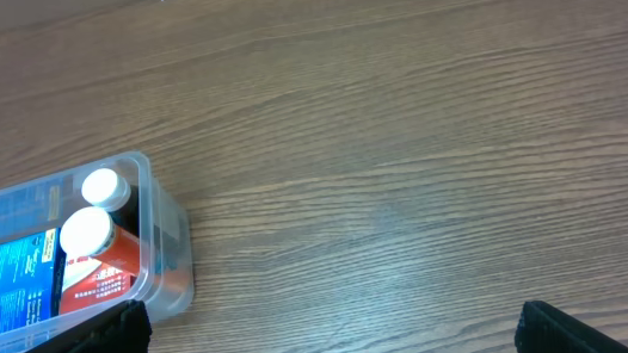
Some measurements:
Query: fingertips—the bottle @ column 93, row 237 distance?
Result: 22.6 centimeters
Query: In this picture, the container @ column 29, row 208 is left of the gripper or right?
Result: Left
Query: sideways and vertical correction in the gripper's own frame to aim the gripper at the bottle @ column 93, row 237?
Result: Left 15.7 centimeters, down 7.0 centimeters
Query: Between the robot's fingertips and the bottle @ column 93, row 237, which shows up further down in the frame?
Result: The robot's fingertips
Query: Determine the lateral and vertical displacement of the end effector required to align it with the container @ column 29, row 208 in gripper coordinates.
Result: Left 28.7 centimeters, down 10.5 centimeters
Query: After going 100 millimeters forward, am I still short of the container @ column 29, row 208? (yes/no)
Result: Yes
